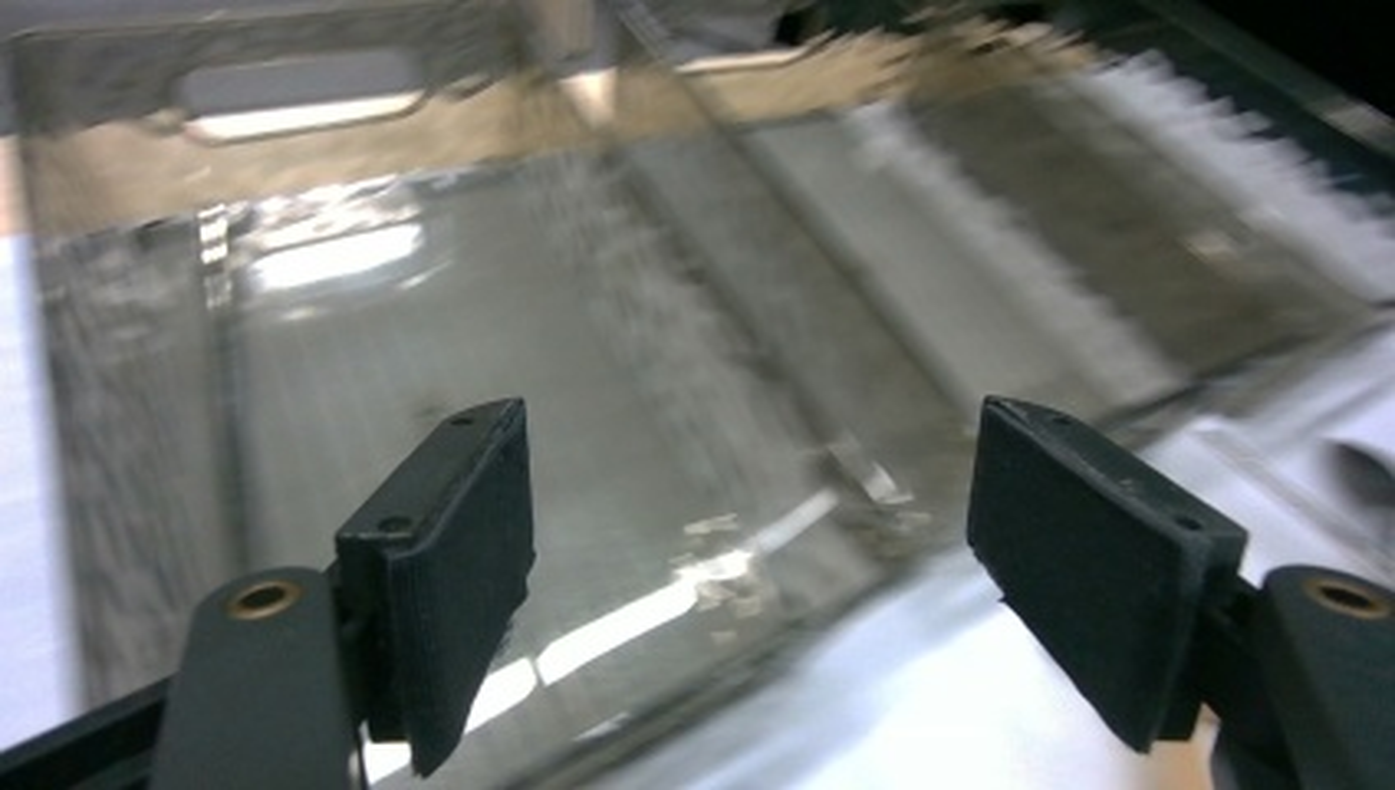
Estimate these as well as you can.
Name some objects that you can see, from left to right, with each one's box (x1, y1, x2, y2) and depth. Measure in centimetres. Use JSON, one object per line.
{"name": "clear plastic tray", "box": [13, 3, 967, 787], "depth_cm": 24.5}
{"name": "clear plastic tray", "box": [619, 0, 1369, 418], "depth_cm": 33.5}

